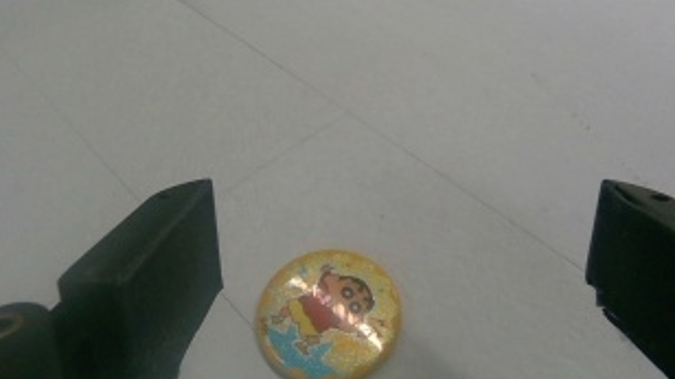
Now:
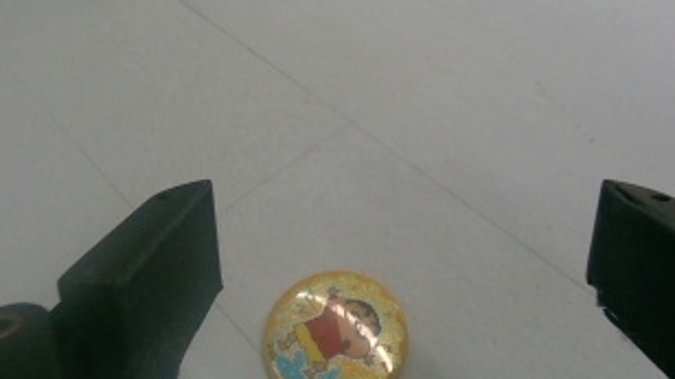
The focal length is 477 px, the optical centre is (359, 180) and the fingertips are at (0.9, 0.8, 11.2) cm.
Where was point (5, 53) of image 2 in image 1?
[13, 51]
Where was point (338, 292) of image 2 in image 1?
[332, 269]
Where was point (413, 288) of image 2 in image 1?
[407, 266]
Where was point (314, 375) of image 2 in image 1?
[306, 348]
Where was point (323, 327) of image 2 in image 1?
[316, 302]
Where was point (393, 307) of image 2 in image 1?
[386, 284]
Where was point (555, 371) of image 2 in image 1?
[551, 347]
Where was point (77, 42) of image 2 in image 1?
[83, 41]
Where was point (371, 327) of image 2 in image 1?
[364, 302]
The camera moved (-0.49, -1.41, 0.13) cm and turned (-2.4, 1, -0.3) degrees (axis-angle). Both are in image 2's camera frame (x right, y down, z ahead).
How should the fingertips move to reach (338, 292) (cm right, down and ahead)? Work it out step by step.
In image 1: (332, 269)
Lens distortion: small
Corrected for the turn = (332, 269) rotated by (2.4, -1, 0.3) degrees = (323, 248)
Shift in y = 248 − 292 = -44 px
Pixels from centre = 248 − 180 = 68 px
Depth = (focal length × move down − pixels from centre × move ahead) ÷ shift = (477 × (-1.41) − 68 × 0.13) ÷ (-44) = (-672.57 − 8.84) ÷ (-44) = -681.41 ÷ (-44) = 15.5 cm
Right of the camera = (x − centre x) × depth ÷ focal length = (338 − 359) × 15.5 ÷ 477 = -0.7 cm
Down from the camera = (y − centre y) × depth ÷ focal length = (292 − 180) × 15.5 ÷ 477 = 3.6 cm
From the fingertips = (right, down, depth) − fingertips = (-0.7, 3.6, 15.5) − (0.9, 0.8, 11.2) = (-1.6, 2.8, 4.3) cm
If I closed now, would that point be between the fingertips? no
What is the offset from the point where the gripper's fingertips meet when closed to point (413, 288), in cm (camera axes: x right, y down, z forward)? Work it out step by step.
In image 1: (407, 266)
Lens distortion: small
Corrected for the turn = (407, 266) rotated by (2.4, -1, 0.3) degrees = (398, 246)
Shift in y = 246 − 288 = -42 px
Pixels from centre = 246 − 180 = 66 px
Depth = (focal length × move down − pixels from centre × move ahead) ÷ shift = (477 × (-1.41) − 66 × 0.13) ÷ (-42) = (-672.57 − 8.58) ÷ (-42) = -681.15 ÷ (-42) = 16.2 cm
Right of the camera = (x − centre x) × depth ÷ focal length = (413 − 359) × 16.2 ÷ 477 = 1.8 cm
Down from the camera = (y − centre y) × depth ÷ focal length = (288 − 180) × 16.2 ÷ 477 = 3.7 cm
From the fingertips = (right, down, depth) − fingertips = (1.8, 3.7, 16.2) − (0.9, 0.8, 11.2) = (0.9, 2.9, 5.0) cm
If I closed now, would that point be between the fingertips? no
